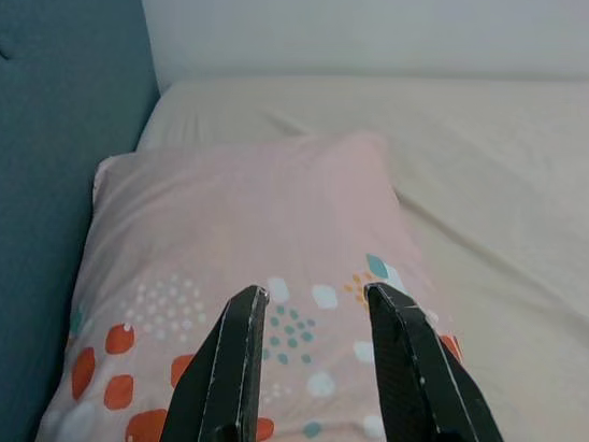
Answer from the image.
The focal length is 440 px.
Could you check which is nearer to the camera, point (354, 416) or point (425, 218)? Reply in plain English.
In this photo, of point (354, 416) and point (425, 218), the one closer to the camera is point (354, 416).
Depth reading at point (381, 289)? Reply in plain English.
From where the picture was taken, point (381, 289) is about 10.4 centimeters away.
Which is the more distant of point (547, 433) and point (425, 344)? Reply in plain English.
Out of point (547, 433) and point (425, 344), the one further from the camera is point (547, 433).
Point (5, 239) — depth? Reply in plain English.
In camera coordinates, point (5, 239) has a depth of 35.8 centimeters.
